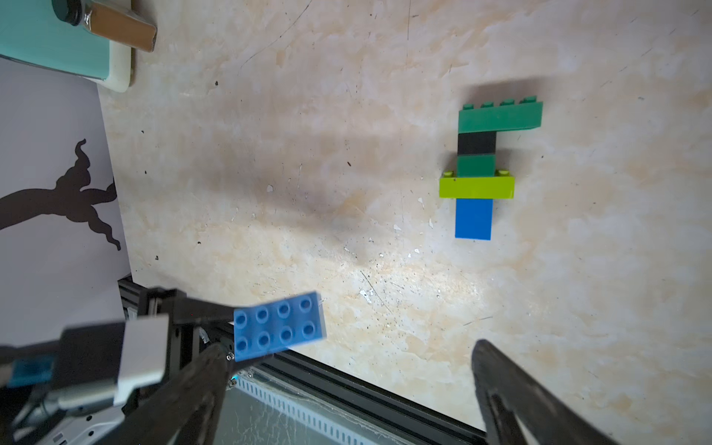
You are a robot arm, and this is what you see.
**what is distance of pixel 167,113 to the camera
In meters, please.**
Looks like 0.438 m.

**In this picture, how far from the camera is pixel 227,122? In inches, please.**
That's 15.3 in.

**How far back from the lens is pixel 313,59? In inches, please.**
About 12.3 in from the camera.

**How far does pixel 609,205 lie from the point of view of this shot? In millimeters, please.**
225 mm from the camera.

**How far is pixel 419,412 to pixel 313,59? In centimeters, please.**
It comes to 46.5 cm.

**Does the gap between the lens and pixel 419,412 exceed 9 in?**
yep

